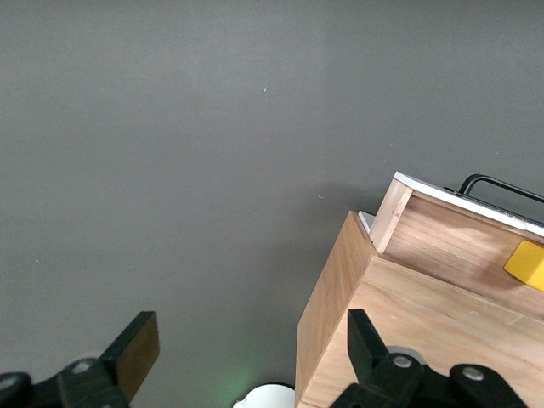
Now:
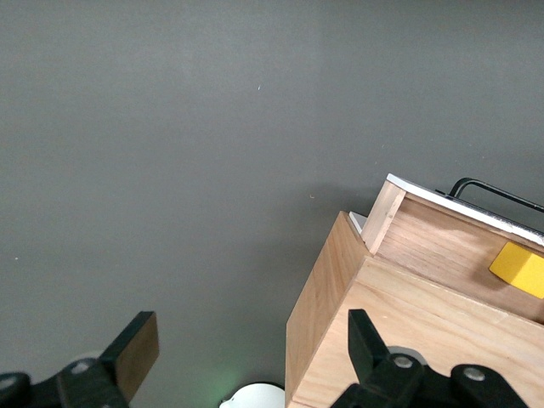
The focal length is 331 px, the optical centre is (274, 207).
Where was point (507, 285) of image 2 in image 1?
[523, 284]
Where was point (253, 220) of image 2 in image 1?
[262, 221]
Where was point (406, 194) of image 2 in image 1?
[413, 192]
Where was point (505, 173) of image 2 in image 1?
[521, 169]
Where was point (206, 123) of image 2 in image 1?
[214, 126]
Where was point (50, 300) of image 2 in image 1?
[68, 301]
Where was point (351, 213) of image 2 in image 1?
[360, 213]
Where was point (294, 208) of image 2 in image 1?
[303, 209]
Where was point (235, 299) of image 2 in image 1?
[245, 300]
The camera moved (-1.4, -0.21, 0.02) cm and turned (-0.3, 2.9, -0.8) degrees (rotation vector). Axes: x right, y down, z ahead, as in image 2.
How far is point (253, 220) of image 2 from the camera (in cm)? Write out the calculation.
In image 1: (262, 221)
Lens distortion: small
Without the rotation = (262, 221) rotated by (0.3, -2.9, 0.8) degrees = (245, 219)
Disparity in x = 245 - 253 = -8 px, too small to triangulate
Depth by eye ≈ 60.7 cm
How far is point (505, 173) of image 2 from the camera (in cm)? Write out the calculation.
In image 1: (521, 169)
Lens distortion: small
Without the rotation = (521, 169) rotated by (0.3, -2.9, 0.8) degrees = (496, 172)
Disparity in x = 496 - 505 = -9 px, too small to triangulate
Depth by eye ≈ 56.1 cm
